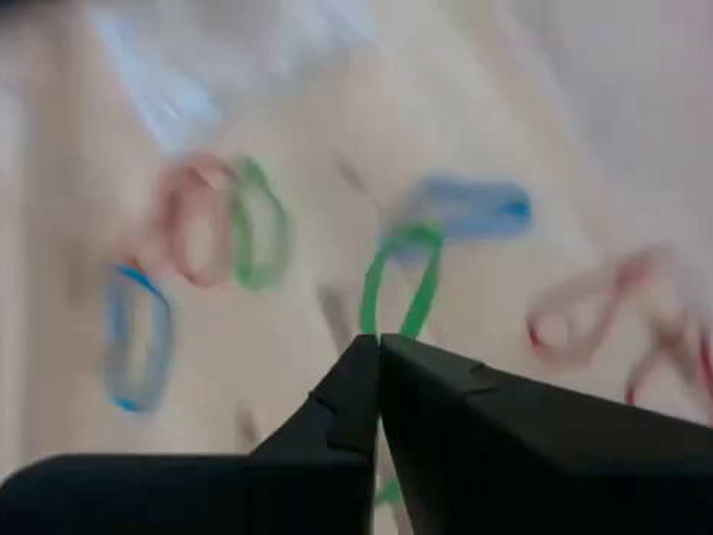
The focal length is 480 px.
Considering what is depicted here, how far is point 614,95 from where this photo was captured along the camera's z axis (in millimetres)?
279

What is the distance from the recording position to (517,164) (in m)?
0.268

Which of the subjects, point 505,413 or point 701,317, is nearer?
point 505,413

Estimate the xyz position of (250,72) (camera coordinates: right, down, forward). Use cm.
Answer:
(-7.3, -13.3, 32.4)

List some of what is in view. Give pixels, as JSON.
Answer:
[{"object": "green rubber band", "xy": [394, 290]}]

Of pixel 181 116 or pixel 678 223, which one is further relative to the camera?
pixel 181 116

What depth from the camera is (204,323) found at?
251mm

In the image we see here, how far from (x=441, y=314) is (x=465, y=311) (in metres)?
0.011

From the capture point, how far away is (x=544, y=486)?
42 millimetres

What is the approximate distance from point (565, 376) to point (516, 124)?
5.64 inches

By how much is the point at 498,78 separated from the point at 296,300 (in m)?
0.181

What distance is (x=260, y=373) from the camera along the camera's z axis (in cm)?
23.6

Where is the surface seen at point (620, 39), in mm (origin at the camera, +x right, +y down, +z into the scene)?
(156, -136, 295)

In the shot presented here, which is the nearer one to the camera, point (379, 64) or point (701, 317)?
point (701, 317)

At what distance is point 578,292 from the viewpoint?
0.235 metres

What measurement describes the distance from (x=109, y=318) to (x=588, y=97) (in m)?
0.298

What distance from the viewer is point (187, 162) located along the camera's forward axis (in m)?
0.298

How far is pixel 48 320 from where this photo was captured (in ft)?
0.864
